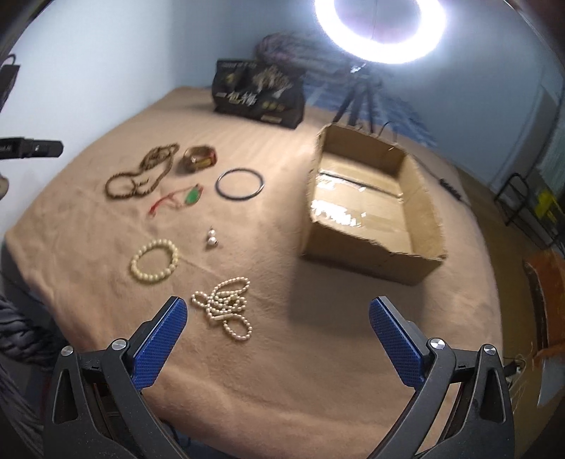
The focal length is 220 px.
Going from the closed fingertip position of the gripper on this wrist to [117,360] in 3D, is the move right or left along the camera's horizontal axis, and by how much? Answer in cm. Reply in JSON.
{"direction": "left", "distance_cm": 5.7}

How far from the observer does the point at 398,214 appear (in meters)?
0.309

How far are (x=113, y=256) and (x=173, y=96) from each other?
620 millimetres

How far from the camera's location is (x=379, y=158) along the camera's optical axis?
0.370 metres

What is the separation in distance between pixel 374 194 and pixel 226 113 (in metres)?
0.416

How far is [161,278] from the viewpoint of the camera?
211mm

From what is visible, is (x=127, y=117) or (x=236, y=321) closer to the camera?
(x=236, y=321)

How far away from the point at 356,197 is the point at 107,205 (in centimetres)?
39.3

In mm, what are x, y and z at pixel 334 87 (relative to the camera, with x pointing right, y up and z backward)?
(294, 763, -910)

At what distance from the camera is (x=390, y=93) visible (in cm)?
121.7

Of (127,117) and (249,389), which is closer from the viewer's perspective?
(249,389)

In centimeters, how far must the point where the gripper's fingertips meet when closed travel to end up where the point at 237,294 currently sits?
9.3

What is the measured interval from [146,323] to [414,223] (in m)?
0.333

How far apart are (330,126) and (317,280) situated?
0.913 feet

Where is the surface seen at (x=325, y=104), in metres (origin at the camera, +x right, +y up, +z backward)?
(0.169, 0.471, -0.671)

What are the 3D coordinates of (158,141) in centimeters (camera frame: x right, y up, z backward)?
(-25.3, 19.7, -38.0)

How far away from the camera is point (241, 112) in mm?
469

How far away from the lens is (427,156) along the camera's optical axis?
0.506 meters

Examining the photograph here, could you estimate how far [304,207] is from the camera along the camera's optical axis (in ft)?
0.978

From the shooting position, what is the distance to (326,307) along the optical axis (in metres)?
0.214

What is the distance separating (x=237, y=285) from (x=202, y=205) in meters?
0.127

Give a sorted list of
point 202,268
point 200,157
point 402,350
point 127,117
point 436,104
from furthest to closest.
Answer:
point 436,104 > point 127,117 > point 200,157 > point 202,268 > point 402,350

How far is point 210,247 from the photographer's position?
0.797 ft

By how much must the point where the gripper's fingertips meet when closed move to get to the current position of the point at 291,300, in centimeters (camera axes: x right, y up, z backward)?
(1.2, -3.0, -8.6)

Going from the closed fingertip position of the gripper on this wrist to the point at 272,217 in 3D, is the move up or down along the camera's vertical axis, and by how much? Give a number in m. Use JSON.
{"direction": "up", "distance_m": 0.059}

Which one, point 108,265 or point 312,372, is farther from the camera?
point 108,265

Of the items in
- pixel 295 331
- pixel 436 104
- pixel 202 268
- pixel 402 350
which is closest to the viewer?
pixel 402 350
